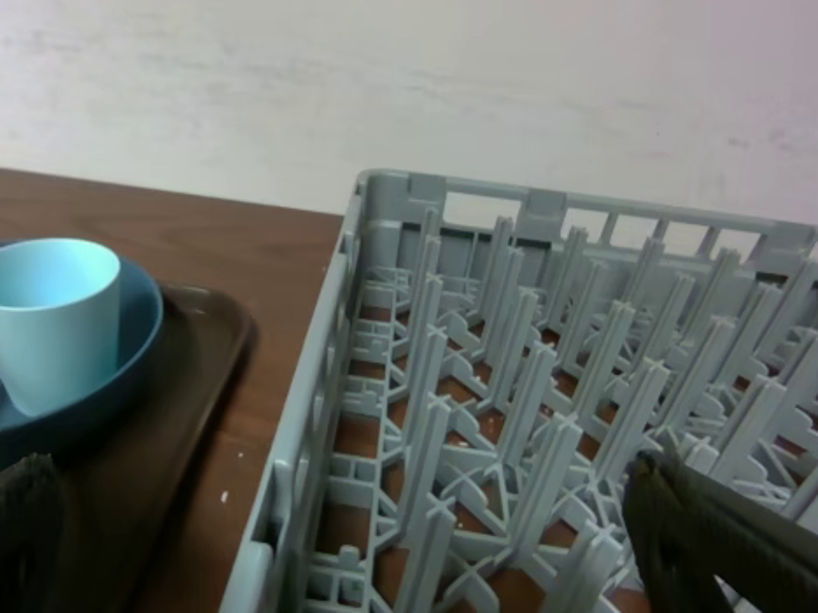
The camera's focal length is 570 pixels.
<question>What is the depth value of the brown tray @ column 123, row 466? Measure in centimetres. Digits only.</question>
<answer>30.4</answer>
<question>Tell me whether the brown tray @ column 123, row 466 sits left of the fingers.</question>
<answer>Yes.</answer>
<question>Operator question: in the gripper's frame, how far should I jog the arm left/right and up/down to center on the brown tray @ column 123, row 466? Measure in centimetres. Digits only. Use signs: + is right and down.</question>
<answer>(-11.2, 13.9)</answer>
